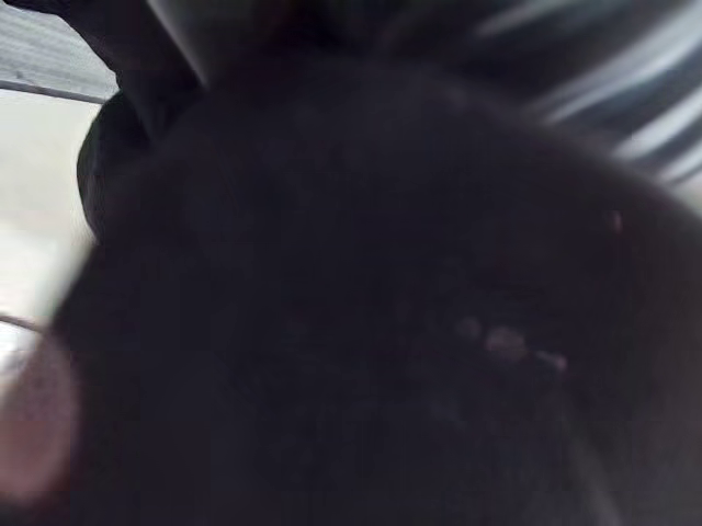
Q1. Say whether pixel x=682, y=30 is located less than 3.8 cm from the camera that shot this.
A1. No.

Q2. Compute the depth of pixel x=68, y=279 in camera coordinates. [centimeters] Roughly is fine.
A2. 6 cm.

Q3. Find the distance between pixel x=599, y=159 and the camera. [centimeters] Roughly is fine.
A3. 7 cm.

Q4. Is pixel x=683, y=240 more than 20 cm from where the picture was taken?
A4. No.

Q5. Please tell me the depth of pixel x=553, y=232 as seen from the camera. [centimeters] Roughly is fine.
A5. 6 cm.

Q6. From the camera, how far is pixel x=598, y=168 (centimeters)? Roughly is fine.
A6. 7 cm.

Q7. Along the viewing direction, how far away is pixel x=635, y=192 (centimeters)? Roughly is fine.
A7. 7 cm.

